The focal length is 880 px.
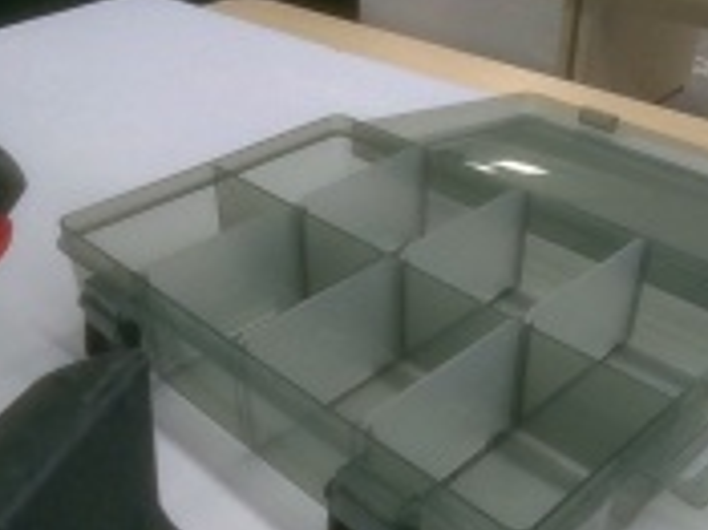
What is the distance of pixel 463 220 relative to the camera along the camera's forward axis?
294mm

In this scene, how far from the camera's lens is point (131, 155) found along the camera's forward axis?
0.438 m

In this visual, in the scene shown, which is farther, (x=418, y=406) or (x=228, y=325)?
(x=228, y=325)

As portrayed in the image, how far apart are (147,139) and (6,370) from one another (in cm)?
18.4

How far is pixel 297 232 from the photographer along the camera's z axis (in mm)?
307

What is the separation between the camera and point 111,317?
272mm

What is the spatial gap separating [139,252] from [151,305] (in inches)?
2.26

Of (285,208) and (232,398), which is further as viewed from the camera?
(285,208)

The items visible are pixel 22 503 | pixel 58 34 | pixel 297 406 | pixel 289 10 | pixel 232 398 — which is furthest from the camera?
pixel 289 10

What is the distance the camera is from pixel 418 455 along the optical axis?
0.772 ft

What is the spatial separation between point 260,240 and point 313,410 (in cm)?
9.5

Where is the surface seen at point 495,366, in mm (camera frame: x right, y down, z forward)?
(40, 28, 244)

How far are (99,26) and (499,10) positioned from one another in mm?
2281

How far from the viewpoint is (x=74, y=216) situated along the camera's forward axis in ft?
0.993

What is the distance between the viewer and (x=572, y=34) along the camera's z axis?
1841 millimetres

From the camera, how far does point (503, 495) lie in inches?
9.55

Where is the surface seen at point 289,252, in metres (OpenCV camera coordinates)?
(-0.022, -0.004, 0.309)

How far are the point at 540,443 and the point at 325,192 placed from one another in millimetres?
117

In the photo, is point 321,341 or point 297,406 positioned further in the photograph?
point 321,341

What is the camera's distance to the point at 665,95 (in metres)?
2.233

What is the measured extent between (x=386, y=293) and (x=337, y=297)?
2.0cm

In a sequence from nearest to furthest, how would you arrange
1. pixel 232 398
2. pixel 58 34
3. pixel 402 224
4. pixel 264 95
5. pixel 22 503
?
1. pixel 22 503
2. pixel 232 398
3. pixel 402 224
4. pixel 264 95
5. pixel 58 34

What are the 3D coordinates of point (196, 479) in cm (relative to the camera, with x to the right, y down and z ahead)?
(-4.6, 6.2, 25.2)
